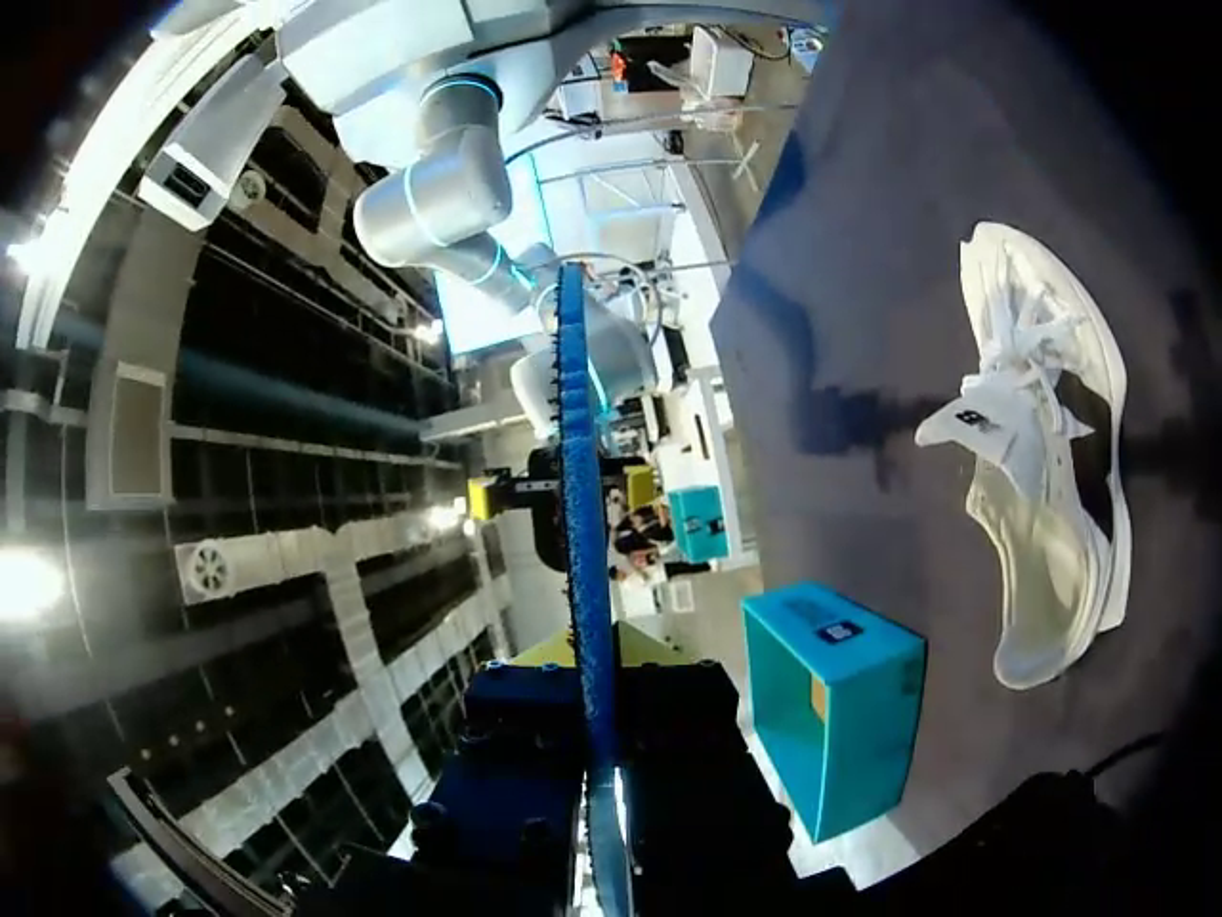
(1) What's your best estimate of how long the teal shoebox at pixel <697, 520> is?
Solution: 1.0 feet
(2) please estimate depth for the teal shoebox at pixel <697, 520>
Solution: 5.1 feet
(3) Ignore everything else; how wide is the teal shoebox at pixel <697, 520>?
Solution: 0.6 feet
